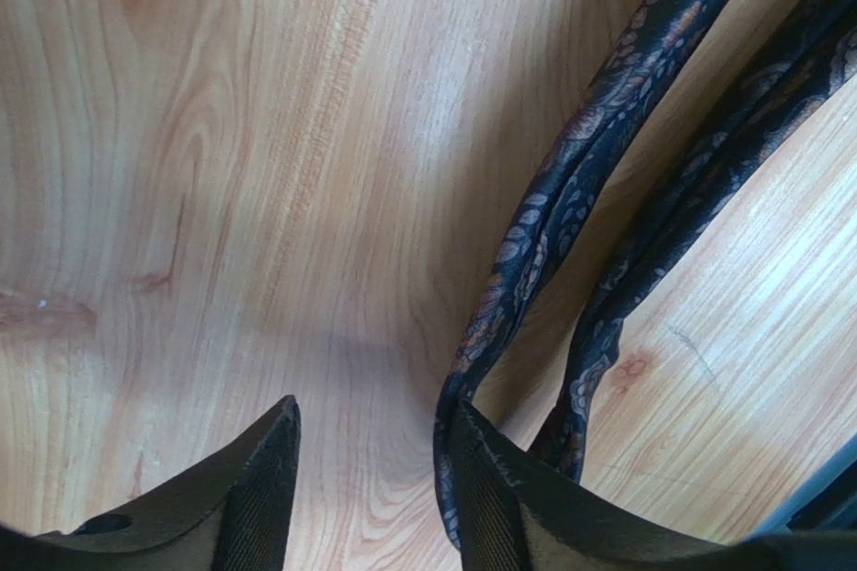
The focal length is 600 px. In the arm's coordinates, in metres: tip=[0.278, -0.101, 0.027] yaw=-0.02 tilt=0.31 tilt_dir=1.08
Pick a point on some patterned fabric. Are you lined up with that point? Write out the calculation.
Patterned fabric: at (833, 35)
Where the gripper would land: (364, 361)
Offset right in the image ≈ 0.099 m
Offset up in the image ≈ 0.083 m
Image right, in the arm's axes = (cos(yaw), sin(yaw)) = (cos(-0.02), sin(-0.02)) = (1.000, -0.020)
Image up, in the arm's axes = (-sin(yaw), cos(yaw)) = (0.020, 1.000)
Move = offset right · image right + offset up · image up = 0.099 · (1.000, -0.020) + 0.083 · (0.020, 1.000) = (0.101, 0.081) m
Goal = tip + move = (0.278, -0.101) + (0.101, 0.081) = (0.379, -0.020) m
Distance to move = √(0.101² + 0.081²) = 0.129 m
Lined up (within 0.02 m)? 0.129 ≥ 0.02, so no
